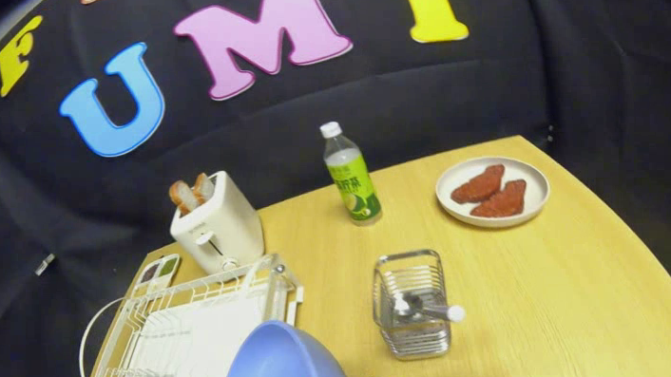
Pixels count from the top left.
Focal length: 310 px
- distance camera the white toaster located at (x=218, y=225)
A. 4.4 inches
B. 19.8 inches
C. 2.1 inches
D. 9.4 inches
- B.
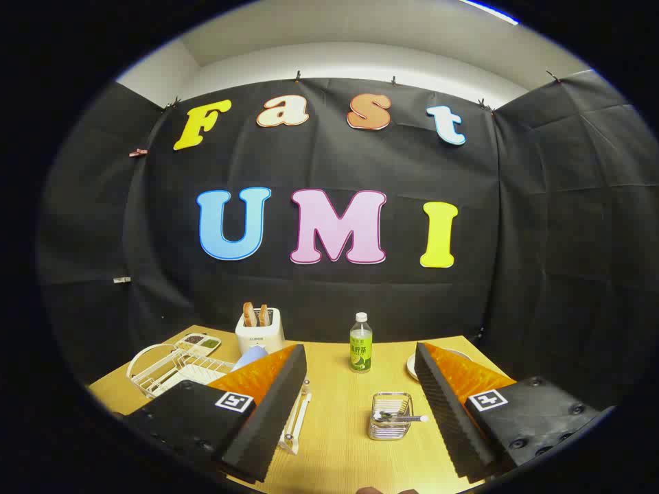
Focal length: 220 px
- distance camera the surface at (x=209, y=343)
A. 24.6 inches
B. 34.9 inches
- A.
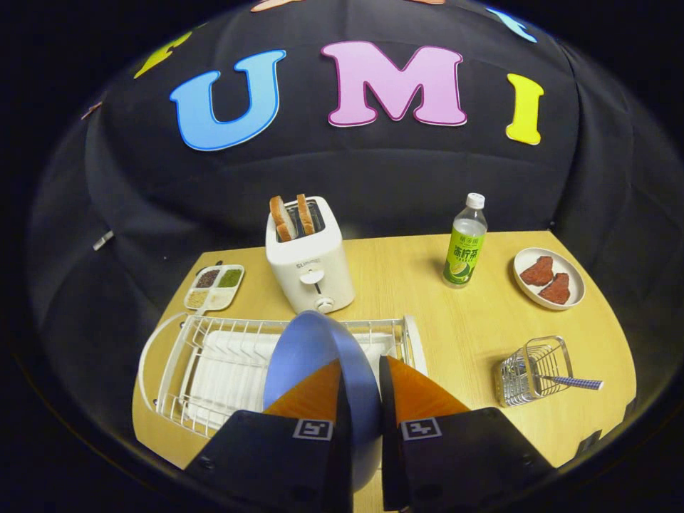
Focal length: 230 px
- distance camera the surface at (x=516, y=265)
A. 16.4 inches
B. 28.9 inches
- A.
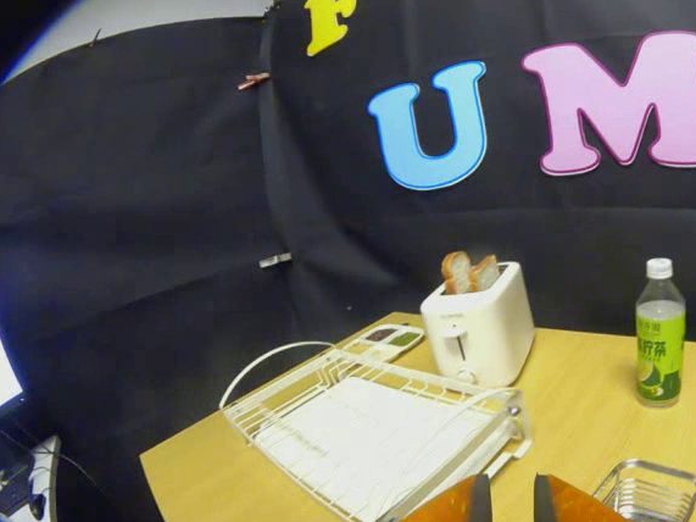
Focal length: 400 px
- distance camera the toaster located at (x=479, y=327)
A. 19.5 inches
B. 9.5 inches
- A.
